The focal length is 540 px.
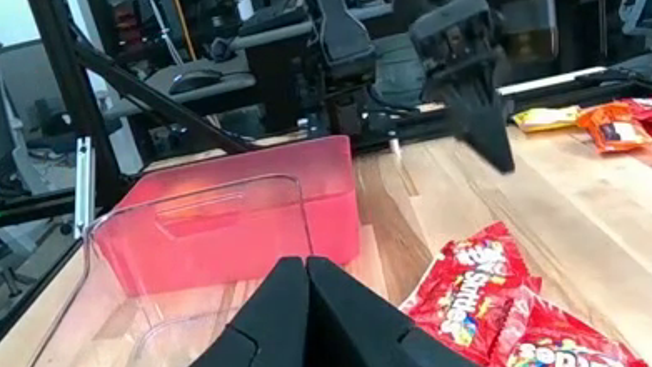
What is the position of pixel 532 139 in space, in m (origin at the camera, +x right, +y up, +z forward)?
(0.245, 0.053, 0.685)

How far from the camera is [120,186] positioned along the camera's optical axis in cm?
77.5

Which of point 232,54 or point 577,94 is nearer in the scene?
point 577,94

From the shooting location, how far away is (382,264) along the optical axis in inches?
18.86

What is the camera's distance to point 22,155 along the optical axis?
1.93 m

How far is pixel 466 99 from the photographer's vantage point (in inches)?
17.27

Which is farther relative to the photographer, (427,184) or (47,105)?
(47,105)

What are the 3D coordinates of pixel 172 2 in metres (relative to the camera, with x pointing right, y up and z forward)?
(-1.010, 1.192, 3.470)

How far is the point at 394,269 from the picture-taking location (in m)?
0.47

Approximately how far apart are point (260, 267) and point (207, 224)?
63 mm

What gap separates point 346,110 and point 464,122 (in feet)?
1.06

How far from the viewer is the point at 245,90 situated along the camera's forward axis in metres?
1.19

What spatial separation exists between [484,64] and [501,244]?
13.7cm

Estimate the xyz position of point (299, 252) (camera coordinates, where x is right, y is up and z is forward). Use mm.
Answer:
(-24, -60, 467)

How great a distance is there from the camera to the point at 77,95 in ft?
2.36

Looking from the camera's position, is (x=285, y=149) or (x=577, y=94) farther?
(x=577, y=94)

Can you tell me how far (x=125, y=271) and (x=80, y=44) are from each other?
38.6cm

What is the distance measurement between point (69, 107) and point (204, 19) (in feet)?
9.76

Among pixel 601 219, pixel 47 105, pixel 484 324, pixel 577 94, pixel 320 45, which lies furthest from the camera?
pixel 47 105

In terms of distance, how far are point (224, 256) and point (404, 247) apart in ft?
0.53

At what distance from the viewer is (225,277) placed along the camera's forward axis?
1.536 feet

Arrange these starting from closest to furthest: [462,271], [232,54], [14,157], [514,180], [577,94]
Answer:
[462,271], [514,180], [577,94], [232,54], [14,157]

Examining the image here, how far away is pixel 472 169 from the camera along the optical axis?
63.9cm
